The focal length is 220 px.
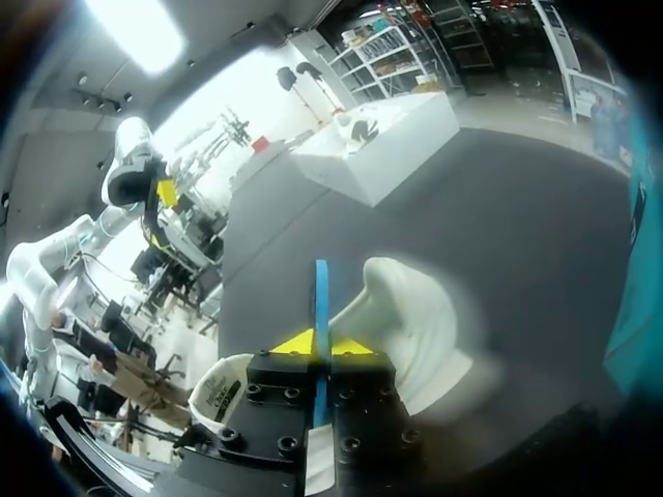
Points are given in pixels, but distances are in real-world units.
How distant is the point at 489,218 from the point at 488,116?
2584 mm

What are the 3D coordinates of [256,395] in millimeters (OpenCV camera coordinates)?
(-24, 51, 62)

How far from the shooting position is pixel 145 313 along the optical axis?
3.336 m

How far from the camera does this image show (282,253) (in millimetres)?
446

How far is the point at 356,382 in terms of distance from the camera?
0.069 m

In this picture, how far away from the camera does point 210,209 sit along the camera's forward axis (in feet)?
11.012

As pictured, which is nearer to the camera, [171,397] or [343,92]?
[171,397]

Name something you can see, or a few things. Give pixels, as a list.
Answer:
- insole (322, 291)

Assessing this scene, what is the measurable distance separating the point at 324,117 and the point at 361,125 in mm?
4433

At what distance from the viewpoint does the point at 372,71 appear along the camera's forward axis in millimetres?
2878

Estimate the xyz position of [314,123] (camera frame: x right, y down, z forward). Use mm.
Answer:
(-225, -2707, 4086)

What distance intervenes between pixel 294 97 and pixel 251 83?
977 millimetres

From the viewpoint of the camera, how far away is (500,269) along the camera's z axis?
0.166 metres

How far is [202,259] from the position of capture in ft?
6.237

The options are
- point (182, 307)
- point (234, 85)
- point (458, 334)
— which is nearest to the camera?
point (458, 334)

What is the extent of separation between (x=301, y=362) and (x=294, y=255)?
0.340 m

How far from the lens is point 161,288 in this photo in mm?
1563

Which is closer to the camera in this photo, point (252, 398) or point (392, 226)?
point (252, 398)
